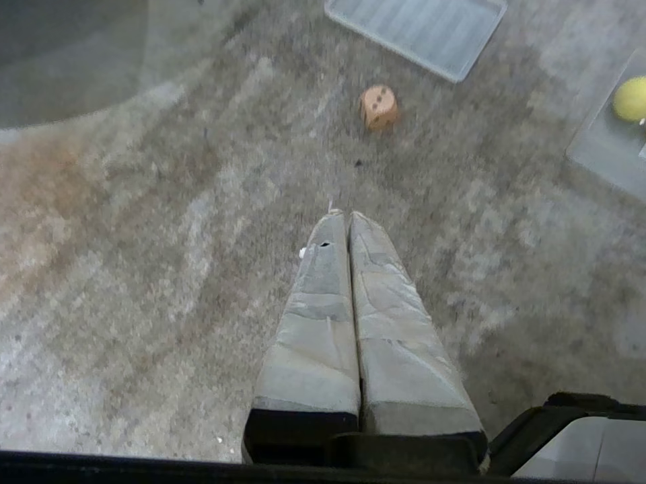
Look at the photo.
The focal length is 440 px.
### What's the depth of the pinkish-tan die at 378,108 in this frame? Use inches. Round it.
26 inches

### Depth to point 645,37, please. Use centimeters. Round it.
77 centimeters

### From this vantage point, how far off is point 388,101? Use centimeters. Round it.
67 centimeters

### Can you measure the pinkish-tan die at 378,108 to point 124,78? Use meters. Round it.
0.43 meters

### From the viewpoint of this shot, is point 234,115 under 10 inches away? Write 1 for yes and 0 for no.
0

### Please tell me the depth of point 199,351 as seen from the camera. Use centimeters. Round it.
62 centimeters

